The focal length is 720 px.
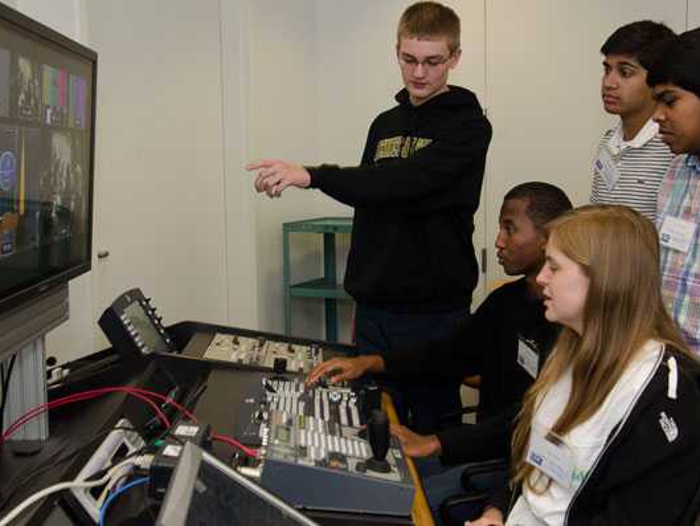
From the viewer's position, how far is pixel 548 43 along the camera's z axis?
3333mm

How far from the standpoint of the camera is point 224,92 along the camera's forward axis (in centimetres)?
309

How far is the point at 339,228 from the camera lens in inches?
130

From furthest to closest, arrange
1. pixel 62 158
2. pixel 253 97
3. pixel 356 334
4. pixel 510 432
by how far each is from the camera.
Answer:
pixel 253 97, pixel 356 334, pixel 510 432, pixel 62 158

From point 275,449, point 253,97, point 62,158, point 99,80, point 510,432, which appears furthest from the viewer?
point 253,97

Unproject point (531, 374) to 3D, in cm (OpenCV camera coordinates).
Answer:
(43, 26, 173)

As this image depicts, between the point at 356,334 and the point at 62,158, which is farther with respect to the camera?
the point at 356,334

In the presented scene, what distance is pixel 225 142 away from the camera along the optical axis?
312 cm

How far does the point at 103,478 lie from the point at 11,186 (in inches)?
16.8

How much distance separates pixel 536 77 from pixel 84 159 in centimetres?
251

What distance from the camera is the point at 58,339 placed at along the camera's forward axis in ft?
6.32

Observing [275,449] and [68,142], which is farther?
[68,142]

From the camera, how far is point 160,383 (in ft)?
4.66

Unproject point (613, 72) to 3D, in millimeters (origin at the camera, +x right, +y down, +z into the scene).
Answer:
(778, -564, 2152)

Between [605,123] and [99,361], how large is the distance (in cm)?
255

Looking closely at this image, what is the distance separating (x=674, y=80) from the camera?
1674 mm

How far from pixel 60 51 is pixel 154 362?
60 centimetres

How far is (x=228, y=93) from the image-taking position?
3.08 m

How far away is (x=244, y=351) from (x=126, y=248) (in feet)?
3.60

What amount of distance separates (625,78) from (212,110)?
1666mm

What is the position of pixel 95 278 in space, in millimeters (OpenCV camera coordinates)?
(-802, 50, 2272)

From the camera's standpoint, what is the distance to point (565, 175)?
338 cm

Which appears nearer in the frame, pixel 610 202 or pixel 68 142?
pixel 68 142
